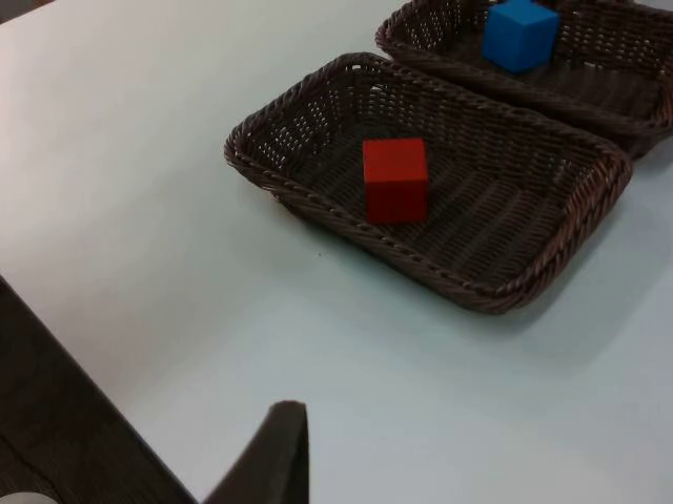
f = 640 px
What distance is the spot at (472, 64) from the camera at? I'd estimate 66.7 centimetres.
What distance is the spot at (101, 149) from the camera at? I'd estimate 64.7 centimetres.
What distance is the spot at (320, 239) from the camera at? I'd estimate 54.2 centimetres.
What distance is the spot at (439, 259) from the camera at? I'd estimate 50.0 centimetres.
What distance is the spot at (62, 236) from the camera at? I'd estimate 56.6 centimetres.
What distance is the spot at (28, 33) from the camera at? I'd estimate 81.9 centimetres.
